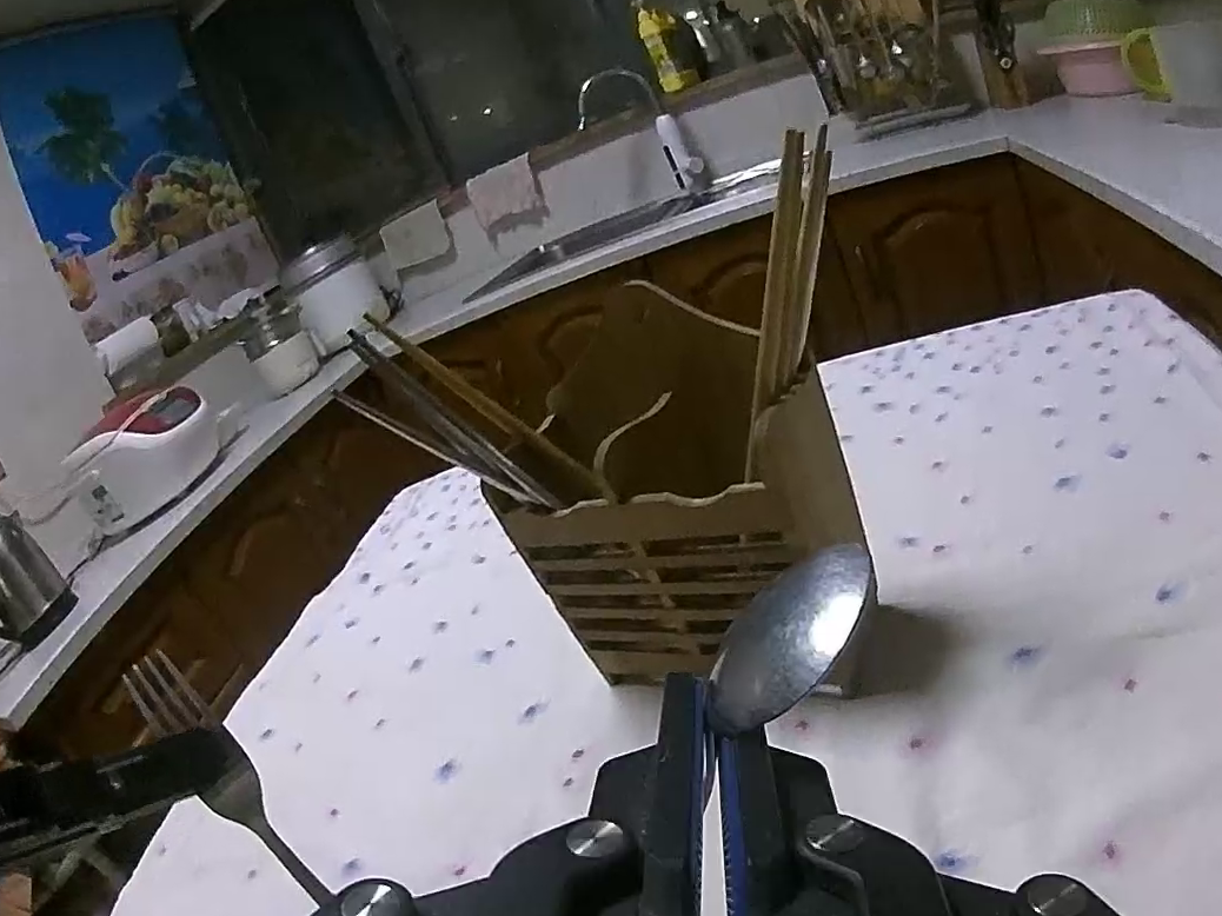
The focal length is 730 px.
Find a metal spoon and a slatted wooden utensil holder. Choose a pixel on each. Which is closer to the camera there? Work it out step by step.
Metal spoon: pixel (785, 641), depth ≈ 11.0 cm
Slatted wooden utensil holder: pixel (648, 577), depth ≈ 31.0 cm
Compare the depths: 11.0 < 31.0
Closer to the camera: metal spoon
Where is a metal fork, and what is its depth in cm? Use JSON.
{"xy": [157, 688], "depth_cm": 18.5}
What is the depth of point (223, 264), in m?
1.83
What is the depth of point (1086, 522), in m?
0.33
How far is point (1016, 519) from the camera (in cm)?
35.8
